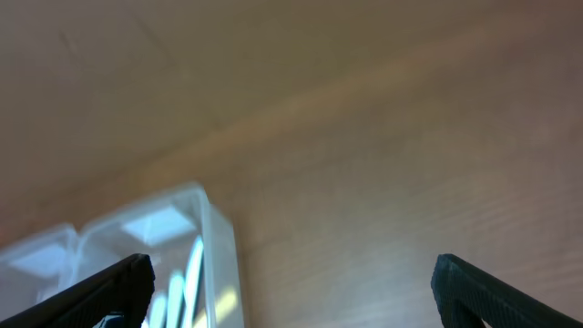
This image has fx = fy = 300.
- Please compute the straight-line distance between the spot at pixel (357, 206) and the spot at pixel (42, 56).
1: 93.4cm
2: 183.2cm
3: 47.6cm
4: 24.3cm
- 3
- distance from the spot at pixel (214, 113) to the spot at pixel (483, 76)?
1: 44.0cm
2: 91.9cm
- 1
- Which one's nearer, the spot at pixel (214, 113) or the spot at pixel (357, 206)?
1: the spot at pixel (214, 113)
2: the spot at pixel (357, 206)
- 2
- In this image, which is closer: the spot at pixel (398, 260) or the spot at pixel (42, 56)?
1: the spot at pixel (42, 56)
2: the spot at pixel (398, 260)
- 2
